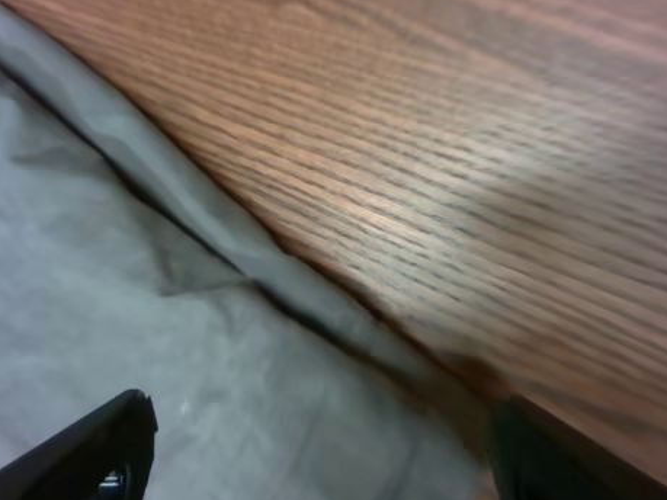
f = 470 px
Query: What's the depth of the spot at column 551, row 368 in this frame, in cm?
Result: 14.3 centimetres
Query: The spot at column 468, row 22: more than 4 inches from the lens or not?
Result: yes
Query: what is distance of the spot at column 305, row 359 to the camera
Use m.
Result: 0.151 metres
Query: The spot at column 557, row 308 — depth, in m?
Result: 0.142 metres
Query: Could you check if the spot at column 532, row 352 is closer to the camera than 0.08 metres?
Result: no
